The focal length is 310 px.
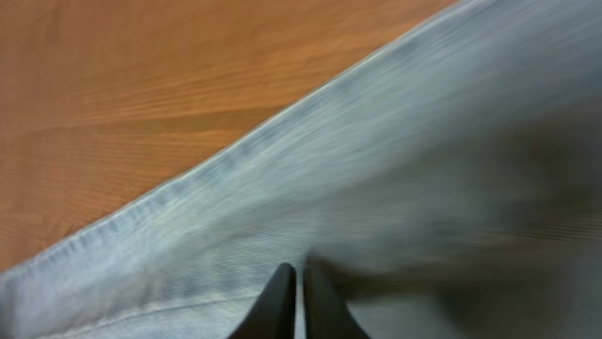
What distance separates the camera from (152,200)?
0.201m

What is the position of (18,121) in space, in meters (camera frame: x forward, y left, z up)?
(0.352, 0.326, 0.054)

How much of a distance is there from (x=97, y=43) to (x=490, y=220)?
0.296 metres

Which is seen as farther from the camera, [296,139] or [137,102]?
[137,102]

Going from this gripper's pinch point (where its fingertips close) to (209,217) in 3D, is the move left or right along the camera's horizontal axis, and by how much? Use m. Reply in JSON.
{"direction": "left", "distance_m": 0.050}

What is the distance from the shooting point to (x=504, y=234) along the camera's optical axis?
97 millimetres

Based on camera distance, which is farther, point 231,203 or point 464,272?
point 231,203

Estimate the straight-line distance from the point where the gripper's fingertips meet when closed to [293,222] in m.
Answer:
0.047

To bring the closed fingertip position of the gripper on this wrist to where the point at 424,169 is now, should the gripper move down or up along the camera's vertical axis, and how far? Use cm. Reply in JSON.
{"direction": "up", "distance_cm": 3.5}

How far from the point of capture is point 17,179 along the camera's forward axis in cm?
35.2

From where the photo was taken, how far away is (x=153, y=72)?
0.203 metres

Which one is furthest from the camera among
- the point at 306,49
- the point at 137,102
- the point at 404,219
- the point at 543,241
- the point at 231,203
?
the point at 137,102

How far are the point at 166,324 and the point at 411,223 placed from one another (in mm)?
169

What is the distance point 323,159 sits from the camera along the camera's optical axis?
0.435ft

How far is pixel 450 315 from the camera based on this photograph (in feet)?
0.344

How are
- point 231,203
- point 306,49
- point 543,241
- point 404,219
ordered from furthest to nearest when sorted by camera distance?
point 231,203, point 306,49, point 404,219, point 543,241

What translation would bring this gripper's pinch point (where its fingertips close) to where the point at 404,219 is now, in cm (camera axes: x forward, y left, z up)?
(1.9, -4.0, 1.6)

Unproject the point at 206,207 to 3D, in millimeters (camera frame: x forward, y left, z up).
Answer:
(173, 52, -22)

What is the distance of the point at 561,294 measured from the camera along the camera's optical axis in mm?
89

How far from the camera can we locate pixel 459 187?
0.104 m

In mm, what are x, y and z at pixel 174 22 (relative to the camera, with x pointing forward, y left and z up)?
(192, 78, 92)

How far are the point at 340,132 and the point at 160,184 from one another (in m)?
0.130

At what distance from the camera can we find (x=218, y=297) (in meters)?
0.167

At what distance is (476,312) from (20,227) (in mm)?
449

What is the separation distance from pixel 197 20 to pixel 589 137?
188 mm

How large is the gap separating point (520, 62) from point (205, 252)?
166mm
